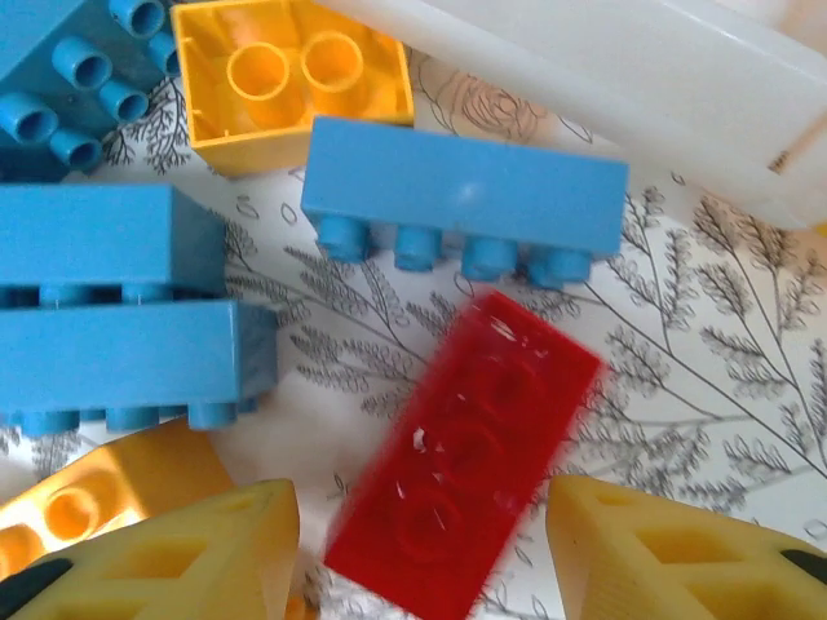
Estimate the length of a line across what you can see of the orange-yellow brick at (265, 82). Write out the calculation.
Actual size ≈ 4.7 cm
Endpoints: (184, 94), (407, 63)
Size in the image = √((407 − 184)² + (94 − 63)²) = 225 px
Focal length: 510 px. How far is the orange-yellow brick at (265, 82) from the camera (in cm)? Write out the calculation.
Distance = focal length × actual size ÷ size in the image = 510 × 4.7 ÷ 225 = 10.7 cm
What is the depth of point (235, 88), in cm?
10.6
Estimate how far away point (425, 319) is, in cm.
12.8
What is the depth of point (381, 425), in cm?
12.5
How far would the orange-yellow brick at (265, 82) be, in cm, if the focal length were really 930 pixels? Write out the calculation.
Distance = focal length × actual size ÷ size in the image = 930 × 4.7 ÷ 225 = 19.4 cm
